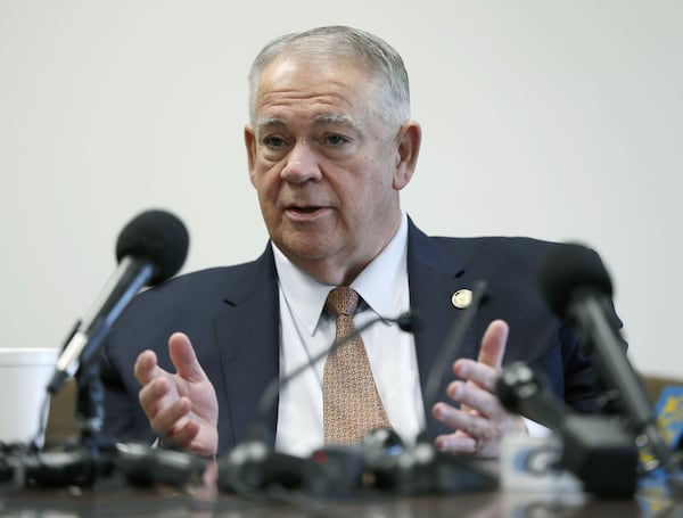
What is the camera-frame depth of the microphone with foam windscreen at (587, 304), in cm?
263.6
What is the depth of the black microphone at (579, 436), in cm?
249.2
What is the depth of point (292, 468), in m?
2.667
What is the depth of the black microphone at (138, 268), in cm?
283.5
